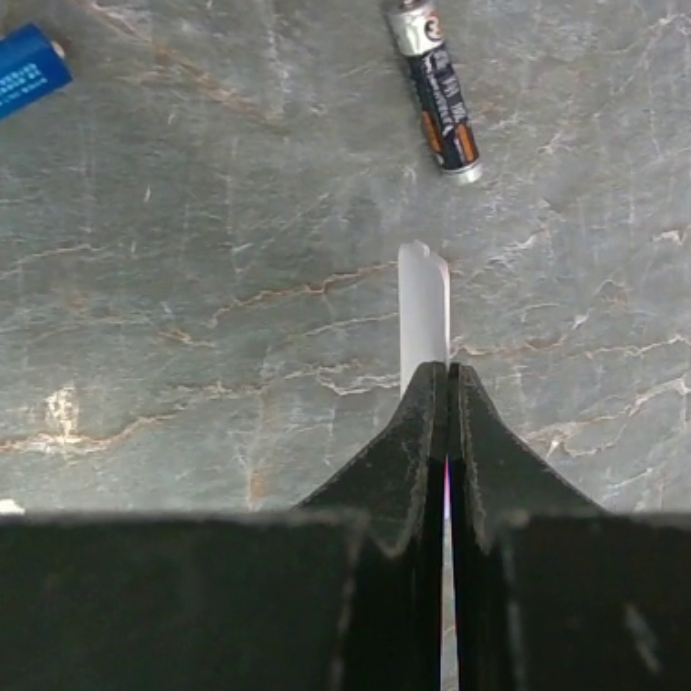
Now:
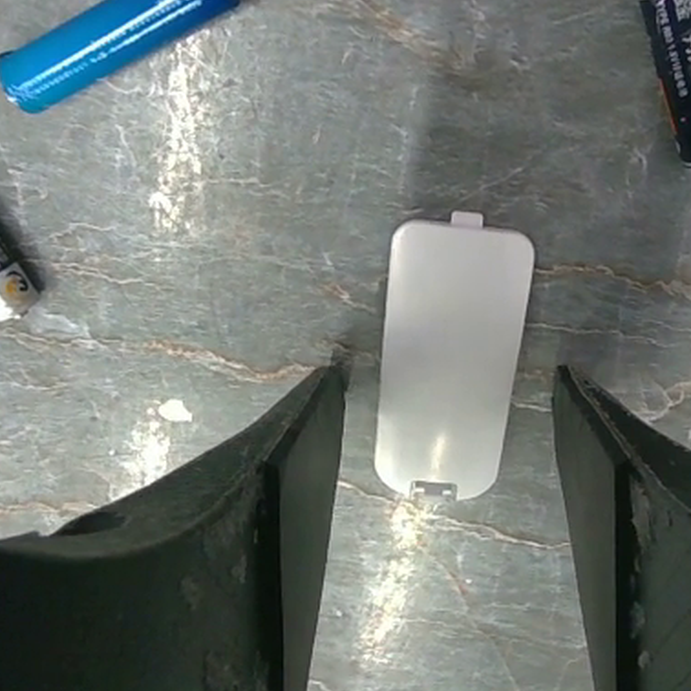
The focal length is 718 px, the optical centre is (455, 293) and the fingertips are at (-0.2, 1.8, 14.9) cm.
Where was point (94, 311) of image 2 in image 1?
out of view
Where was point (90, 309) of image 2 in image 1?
out of view
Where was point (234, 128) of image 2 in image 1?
[62, 198]
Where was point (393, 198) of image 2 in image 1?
[224, 238]
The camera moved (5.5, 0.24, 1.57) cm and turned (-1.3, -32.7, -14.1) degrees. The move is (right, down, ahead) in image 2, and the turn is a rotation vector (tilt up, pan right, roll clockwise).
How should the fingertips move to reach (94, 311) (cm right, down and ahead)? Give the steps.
In image 1: out of view, so can't triangulate
Estimated depth: about 14.8 cm
Right of the camera = (x - centre x) * depth / focal length = (94 - 455) * 14.8 / 718 = -7.4 cm
Down from the camera = (y - centre y) * depth / focal length = (311 - 293) * 14.8 / 718 = 0.4 cm
From the fingertips = (right, down, depth) - fingertips = (-7.4, 0.4, 14.8) - (-0.2, 1.8, 14.9) = (-7.2, -1.4, -0.1) cm
Between the fingers? no
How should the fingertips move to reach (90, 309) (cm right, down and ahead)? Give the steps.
In image 1: out of view, so can't triangulate
Estimated depth: about 14.7 cm
Right of the camera = (x - centre x) * depth / focal length = (90 - 455) * 14.7 / 718 = -7.5 cm
Down from the camera = (y - centre y) * depth / focal length = (309 - 293) * 14.7 / 718 = 0.3 cm
From the fingertips = (right, down, depth) - fingertips = (-7.5, 0.3, 14.7) - (-0.2, 1.8, 14.9) = (-7.3, -1.5, -0.2) cm
Between the fingers? no
